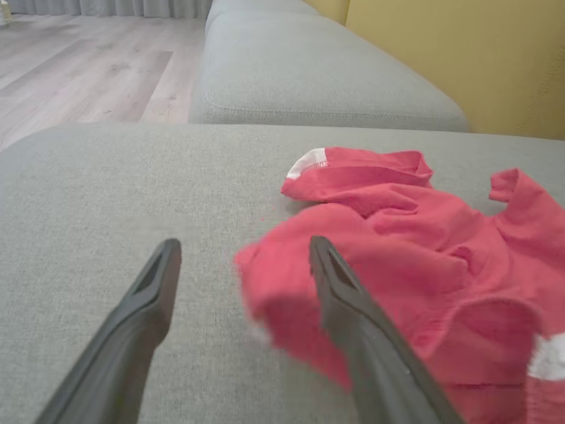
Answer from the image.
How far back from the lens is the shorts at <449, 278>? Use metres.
0.197 m
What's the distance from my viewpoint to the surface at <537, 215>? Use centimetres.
26.3 cm
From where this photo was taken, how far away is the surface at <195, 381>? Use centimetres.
17.3 cm
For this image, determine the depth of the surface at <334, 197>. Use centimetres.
25.9 cm
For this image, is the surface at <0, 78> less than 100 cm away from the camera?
no
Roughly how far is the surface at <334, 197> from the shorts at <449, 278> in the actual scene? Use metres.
0.096 m
